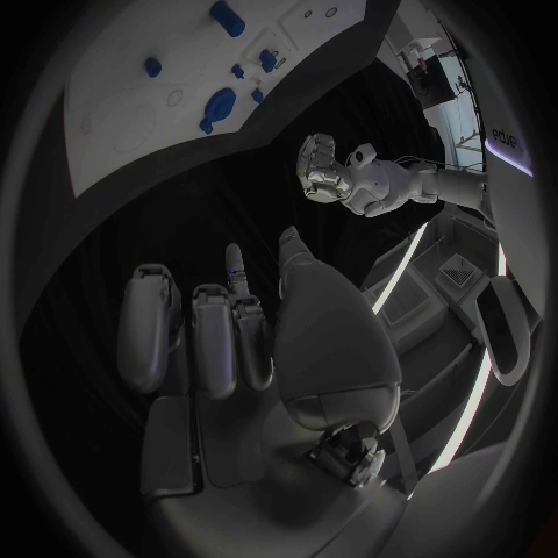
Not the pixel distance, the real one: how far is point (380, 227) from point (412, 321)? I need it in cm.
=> Straight line: 155.4 cm.
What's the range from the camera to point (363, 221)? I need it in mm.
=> About 1021 mm from the camera.
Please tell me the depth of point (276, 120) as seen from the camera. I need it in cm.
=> Roughly 47.5 cm.
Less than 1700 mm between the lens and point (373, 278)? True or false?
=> false
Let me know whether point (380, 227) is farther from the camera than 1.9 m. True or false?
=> false
